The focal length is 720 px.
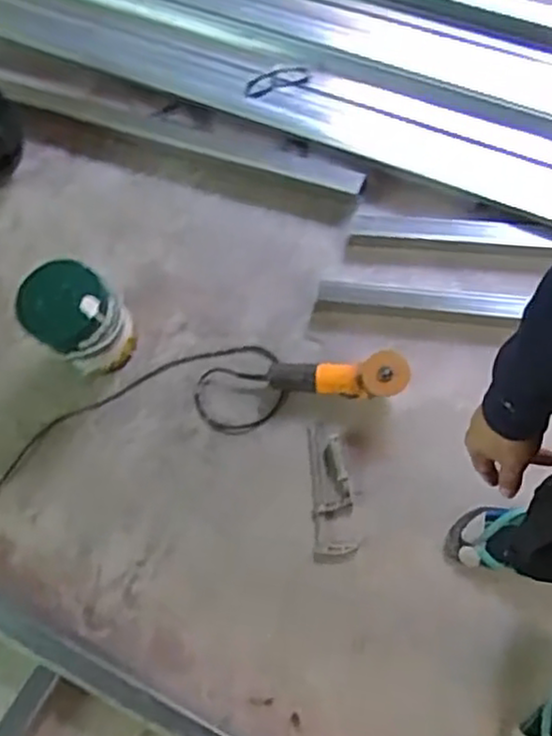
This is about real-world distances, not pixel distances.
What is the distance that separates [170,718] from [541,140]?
131.3 centimetres

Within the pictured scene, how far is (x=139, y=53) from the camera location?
1.68m

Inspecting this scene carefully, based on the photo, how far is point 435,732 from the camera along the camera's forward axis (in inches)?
46.93

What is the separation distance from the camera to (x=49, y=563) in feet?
4.47

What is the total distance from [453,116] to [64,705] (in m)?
1.38

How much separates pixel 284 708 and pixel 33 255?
1.04 meters

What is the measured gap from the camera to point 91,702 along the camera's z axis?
1.28m

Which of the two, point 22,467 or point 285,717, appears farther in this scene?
point 22,467

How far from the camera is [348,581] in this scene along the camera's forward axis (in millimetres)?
1292

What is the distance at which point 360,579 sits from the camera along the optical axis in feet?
4.23

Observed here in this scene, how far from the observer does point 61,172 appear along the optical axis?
1.71 metres

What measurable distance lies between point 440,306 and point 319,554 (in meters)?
0.53

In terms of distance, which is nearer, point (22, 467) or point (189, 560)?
point (189, 560)

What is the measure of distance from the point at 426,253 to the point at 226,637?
832mm

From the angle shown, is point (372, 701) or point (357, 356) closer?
point (372, 701)

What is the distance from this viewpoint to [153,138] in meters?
1.60

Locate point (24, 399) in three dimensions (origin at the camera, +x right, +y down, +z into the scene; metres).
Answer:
(-0.495, 0.064, 1.485)

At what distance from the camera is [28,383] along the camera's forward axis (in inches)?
58.46

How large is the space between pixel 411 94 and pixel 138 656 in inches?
49.57

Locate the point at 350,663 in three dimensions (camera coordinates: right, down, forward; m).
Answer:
(0.135, 0.524, 1.258)

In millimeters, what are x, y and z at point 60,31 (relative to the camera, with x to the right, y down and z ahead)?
(-495, -783, 1739)
